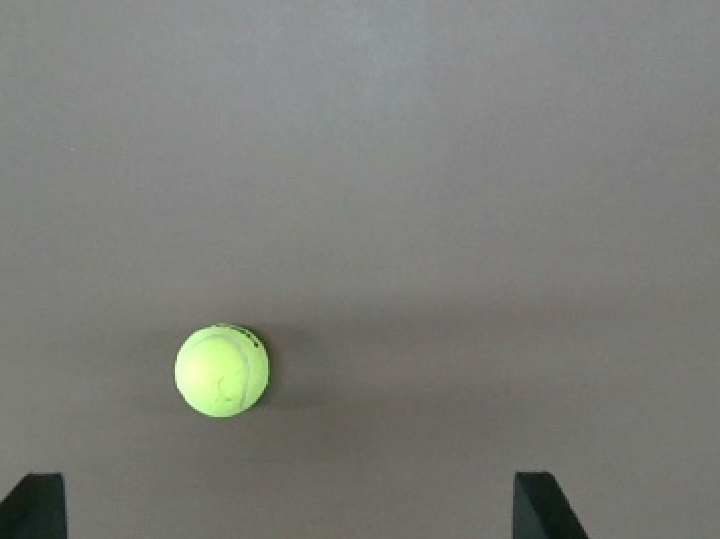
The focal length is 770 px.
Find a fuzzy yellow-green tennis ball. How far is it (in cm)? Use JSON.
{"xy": [223, 364], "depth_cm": 51.9}
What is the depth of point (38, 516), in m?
0.14
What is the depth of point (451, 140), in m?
0.56
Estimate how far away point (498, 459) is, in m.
0.57
